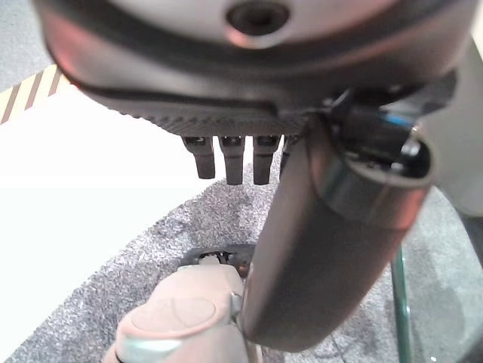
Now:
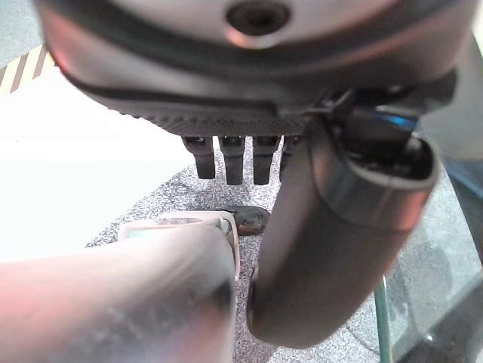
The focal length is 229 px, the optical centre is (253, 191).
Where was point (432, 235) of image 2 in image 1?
[442, 273]
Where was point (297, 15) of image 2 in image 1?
on the gripper
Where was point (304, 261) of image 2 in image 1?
on the gripper
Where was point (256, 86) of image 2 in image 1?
on the gripper
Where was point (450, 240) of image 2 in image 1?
[461, 279]
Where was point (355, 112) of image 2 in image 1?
on the gripper
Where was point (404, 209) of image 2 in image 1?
on the gripper
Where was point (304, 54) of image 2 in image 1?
on the gripper
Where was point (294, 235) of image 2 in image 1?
on the gripper
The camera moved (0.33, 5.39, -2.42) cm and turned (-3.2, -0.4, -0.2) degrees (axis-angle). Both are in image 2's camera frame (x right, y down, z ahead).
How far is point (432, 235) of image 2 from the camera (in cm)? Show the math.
Same point in image 1: (442, 273)
Lens distortion: small
Without the rotation = (442, 273) rotated by (3.2, 0.4, 0.2) degrees = (441, 260)
Parallax in y = 260 - 235 = 25 px
Pixels from centre = 260 - 191 = 69 px
Depth = (focal length · move down - pixels from centre · move ahead) / parallax = (229 · 5.39 - 69 · (-2.42)) / 25 = (1234.31 - (-166.98)) / 25 = 1401.29 / 25 = 56.1 cm
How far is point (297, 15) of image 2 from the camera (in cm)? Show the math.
Same point in image 1: it moves with the camera, so can't triangulate
Depth ≈ 4.1 cm
